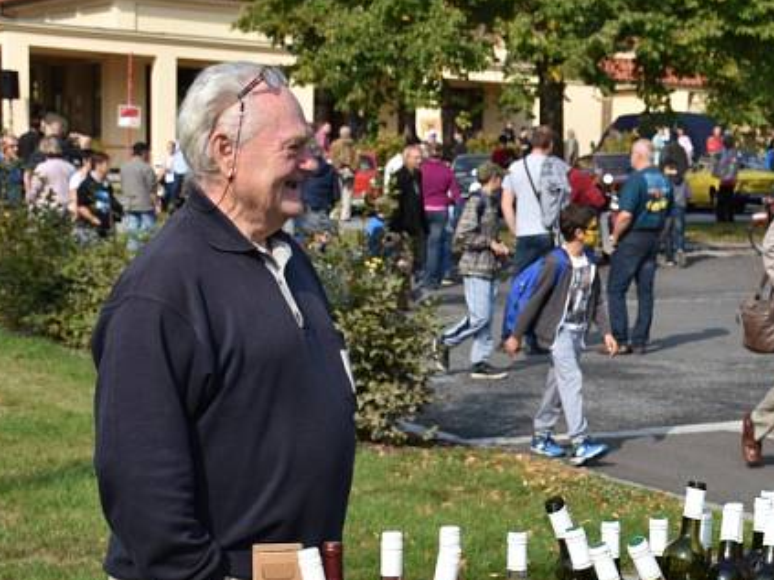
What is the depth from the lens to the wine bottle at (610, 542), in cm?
328.7
